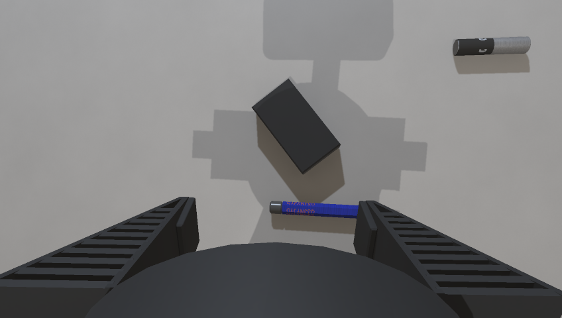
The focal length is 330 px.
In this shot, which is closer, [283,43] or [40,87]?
[283,43]

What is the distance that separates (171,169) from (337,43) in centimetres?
15.1

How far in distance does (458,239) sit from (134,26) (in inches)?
11.01

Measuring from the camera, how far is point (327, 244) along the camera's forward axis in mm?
228

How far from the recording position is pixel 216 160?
0.242 meters

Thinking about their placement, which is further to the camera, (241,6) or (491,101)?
(241,6)

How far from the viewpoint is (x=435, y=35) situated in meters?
0.230

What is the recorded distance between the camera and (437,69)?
0.749ft

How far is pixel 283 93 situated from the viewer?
22.2cm

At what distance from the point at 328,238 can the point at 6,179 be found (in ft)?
0.824

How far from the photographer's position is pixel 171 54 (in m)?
0.252

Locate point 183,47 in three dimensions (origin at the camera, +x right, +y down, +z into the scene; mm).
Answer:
(-74, -84, 251)

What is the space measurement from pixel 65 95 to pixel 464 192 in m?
0.301

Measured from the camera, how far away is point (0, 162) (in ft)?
0.859

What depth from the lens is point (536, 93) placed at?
0.220 meters

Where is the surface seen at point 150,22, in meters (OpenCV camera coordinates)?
(-0.100, -0.105, 0.256)
